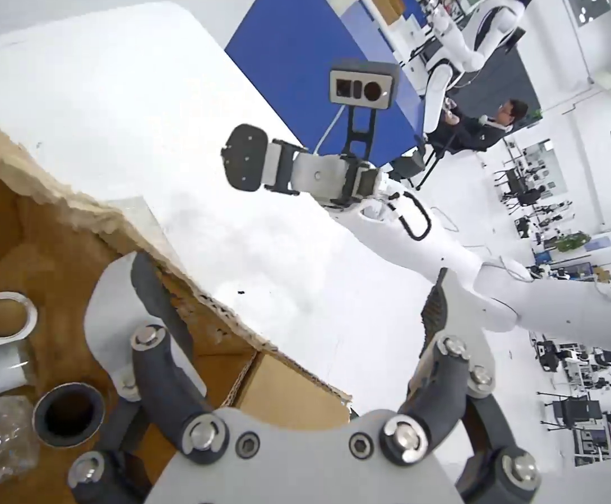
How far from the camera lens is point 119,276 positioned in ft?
0.28

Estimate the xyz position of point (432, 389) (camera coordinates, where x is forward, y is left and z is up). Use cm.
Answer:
(6.9, -3.4, -3.7)

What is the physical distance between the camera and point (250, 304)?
16.75 inches

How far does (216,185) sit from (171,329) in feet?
1.32

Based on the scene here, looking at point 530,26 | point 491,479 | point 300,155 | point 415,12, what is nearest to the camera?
point 491,479

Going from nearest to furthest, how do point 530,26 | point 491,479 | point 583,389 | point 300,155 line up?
point 491,479 < point 300,155 < point 583,389 < point 530,26

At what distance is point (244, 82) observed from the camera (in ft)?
1.91

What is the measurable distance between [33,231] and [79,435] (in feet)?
0.61

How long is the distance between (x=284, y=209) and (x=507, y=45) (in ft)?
6.77

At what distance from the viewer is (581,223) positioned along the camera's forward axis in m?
6.81

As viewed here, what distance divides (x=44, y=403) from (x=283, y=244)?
38.7cm

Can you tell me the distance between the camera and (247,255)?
45.2cm

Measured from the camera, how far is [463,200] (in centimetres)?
411.8

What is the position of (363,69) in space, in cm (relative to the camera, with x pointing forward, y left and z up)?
(25.2, -5.5, 17.2)

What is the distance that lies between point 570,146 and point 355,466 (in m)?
9.38

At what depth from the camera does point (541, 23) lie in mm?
5528

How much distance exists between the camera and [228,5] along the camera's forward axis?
5.662ft

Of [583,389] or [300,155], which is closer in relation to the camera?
[300,155]

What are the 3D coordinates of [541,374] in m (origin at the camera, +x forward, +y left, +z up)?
(4.416, -4.155, -2.137)

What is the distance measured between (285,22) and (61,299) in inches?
33.31

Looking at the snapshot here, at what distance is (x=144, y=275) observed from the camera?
93 millimetres

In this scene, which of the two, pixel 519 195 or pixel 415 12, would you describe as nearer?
pixel 415 12
